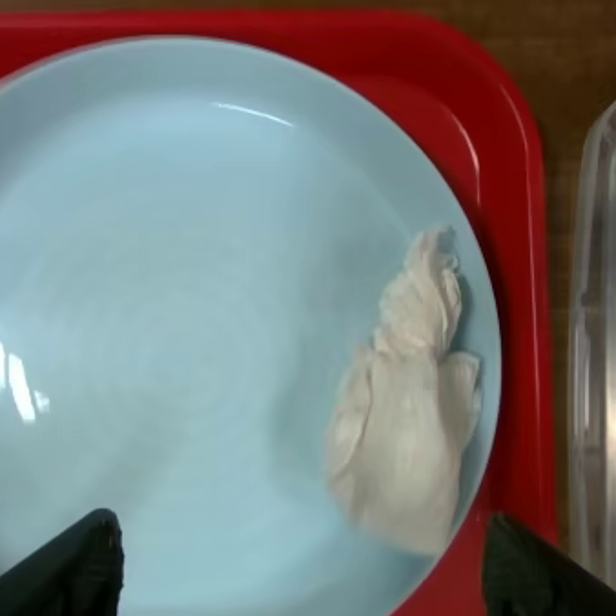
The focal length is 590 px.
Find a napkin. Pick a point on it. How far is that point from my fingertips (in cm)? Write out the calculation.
Where the fingertips would meet: pixel (299, 539), depth ≈ 9.5 cm
Napkin: pixel (409, 394), depth ≈ 16.7 cm
Ahead = object depth − fingertip depth = 16.7 − 9.5 = 7.2 cm
Right of the fingertips ≈ 3.1 cm
Down from the fingertips ≈ -1.5 cm
Distance = √(ahead² + right² + down²) = √(7.2² + 3.1² + (-1.5)²) = 8.0 cm
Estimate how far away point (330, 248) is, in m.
0.18
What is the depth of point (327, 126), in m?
0.17
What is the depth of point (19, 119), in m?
0.17
